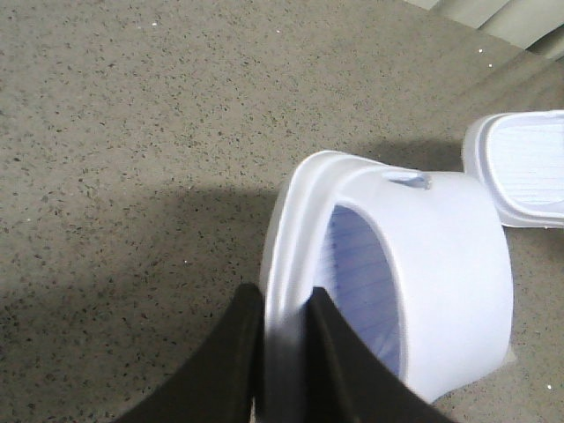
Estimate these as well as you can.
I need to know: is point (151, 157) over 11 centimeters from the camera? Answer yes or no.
yes

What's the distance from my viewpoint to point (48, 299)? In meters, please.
around 0.209 meters

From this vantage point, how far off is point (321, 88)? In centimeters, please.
around 39.9 centimeters

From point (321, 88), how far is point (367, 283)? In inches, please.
around 11.2 inches

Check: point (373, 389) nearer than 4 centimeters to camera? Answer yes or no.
no

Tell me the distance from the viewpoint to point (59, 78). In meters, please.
around 0.257 meters

